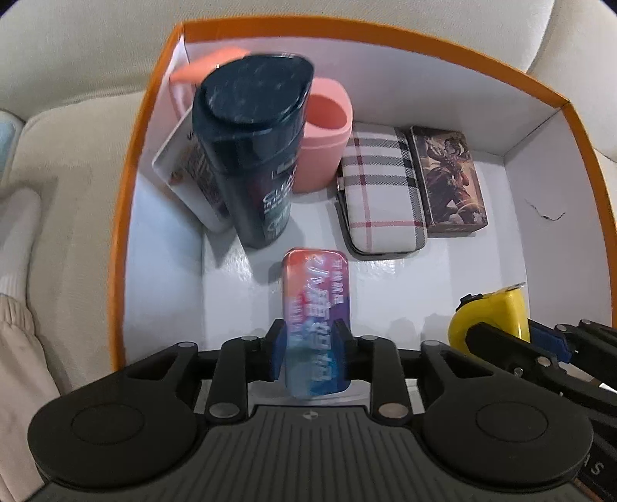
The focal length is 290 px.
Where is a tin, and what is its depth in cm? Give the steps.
Position in the image: (316, 320)
Edges: (315, 249), (316, 396)
Apparent size = √((316 − 315)² + (396 − 249)²) = 147 px
Real size ≈ 8.7 cm
Depth = focal length × real size / apparent size = 290 × 8.7 / 147 = 17.2 cm
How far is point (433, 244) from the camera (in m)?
0.209
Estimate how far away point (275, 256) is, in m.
0.195
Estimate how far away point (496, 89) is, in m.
0.148
